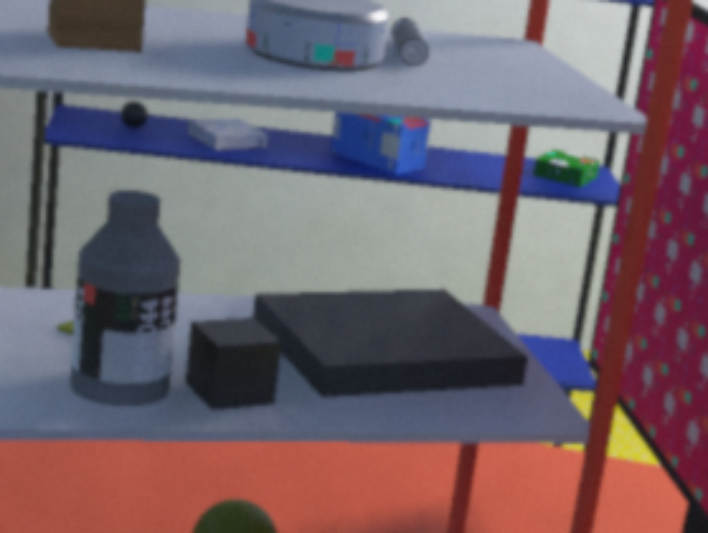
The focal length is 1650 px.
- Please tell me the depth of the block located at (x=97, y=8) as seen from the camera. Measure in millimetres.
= 955
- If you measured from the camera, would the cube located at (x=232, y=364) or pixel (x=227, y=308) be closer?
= cube located at (x=232, y=364)
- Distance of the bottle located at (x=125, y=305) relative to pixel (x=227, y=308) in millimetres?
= 203
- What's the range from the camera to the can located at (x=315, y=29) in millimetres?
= 977
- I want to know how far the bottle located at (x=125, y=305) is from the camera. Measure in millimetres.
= 970
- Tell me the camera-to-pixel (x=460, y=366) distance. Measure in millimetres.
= 1070
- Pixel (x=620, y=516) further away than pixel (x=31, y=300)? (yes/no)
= yes
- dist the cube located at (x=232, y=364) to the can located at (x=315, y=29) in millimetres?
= 205
